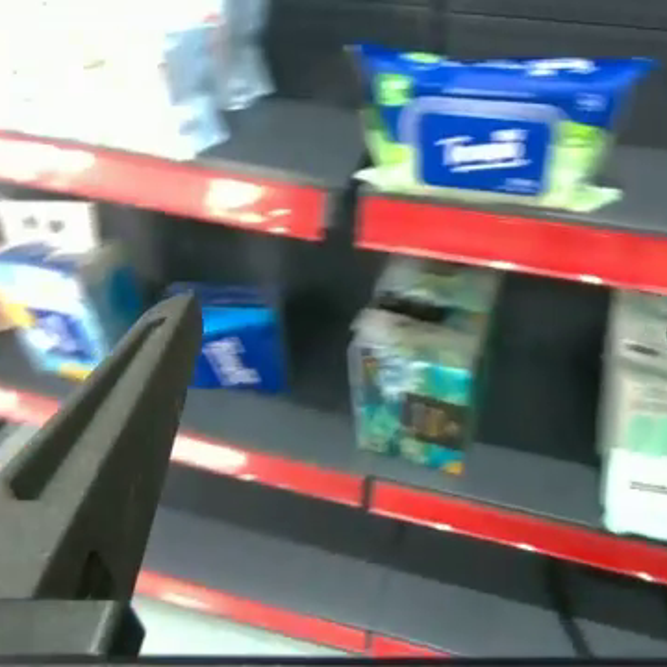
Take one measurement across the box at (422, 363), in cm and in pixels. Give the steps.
Actual size ≈ 14.8 cm
Edges: (349, 351), (480, 373)
Size in pixels = √((480 - 349)² + (373 - 351)²) = 133 px
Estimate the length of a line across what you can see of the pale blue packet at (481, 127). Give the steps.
Actual size ≈ 18.0 cm
Edges: (364, 122), (612, 134)
Size in pixels = √((612 - 364)² + (134 - 122)²) = 248 px
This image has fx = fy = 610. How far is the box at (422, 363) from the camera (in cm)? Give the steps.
Depth = focal length × actual size / size in pixels = 610 × 14.8 / 133 = 67.9 cm
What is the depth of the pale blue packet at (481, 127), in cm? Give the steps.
Depth = focal length × actual size / size in pixels = 610 × 18.0 / 248 = 44.3 cm
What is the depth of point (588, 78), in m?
0.41
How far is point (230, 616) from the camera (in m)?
1.11
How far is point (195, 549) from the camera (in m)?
1.13
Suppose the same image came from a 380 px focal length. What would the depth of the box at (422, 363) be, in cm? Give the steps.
Depth = focal length × actual size / size in pixels = 380 × 14.8 / 133 = 42.3 cm
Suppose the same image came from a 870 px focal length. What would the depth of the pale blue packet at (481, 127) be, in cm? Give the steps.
Depth = focal length × actual size / size in pixels = 870 × 18.0 / 248 = 63.1 cm
